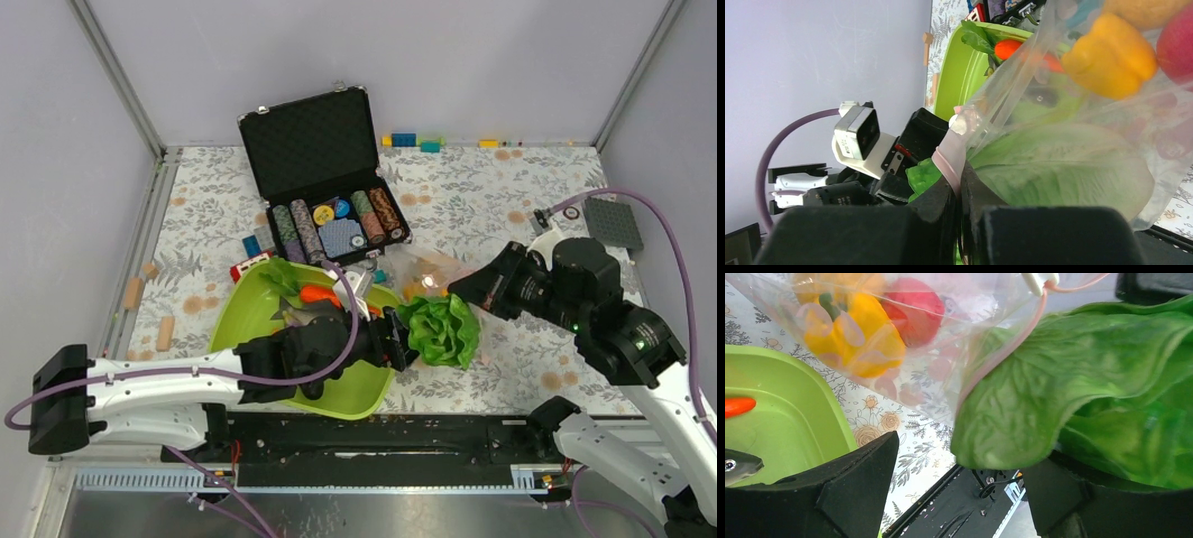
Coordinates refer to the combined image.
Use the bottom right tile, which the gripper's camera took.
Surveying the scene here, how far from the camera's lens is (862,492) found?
97mm

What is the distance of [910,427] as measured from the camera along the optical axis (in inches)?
14.32

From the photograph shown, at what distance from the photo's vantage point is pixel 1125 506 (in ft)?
0.173

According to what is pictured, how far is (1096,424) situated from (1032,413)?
2.5 cm

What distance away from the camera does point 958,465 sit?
0.396 metres

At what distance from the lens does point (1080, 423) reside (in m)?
0.092

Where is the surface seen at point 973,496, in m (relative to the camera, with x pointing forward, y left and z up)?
(0.390, -0.022, -0.145)

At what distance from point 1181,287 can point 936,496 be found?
1.112ft

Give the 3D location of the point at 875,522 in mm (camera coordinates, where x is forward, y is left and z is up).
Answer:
(112, 40, -55)

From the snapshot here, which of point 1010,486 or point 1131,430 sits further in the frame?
point 1010,486

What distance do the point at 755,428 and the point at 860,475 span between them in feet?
0.759

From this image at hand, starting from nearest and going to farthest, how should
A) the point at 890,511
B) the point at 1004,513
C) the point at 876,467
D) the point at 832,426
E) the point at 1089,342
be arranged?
the point at 1089,342, the point at 876,467, the point at 832,426, the point at 890,511, the point at 1004,513

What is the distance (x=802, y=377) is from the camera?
22.8 cm

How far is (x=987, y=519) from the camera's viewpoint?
391 millimetres

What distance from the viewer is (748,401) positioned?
238 millimetres

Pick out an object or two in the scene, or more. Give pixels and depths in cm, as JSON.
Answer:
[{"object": "lime-green tray", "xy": [791, 422], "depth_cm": 26.5}, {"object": "ruffled green lettuce", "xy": [1078, 383], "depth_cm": 8.1}]

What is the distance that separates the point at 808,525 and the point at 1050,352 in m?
0.099

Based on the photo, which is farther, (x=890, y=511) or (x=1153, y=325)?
(x=890, y=511)
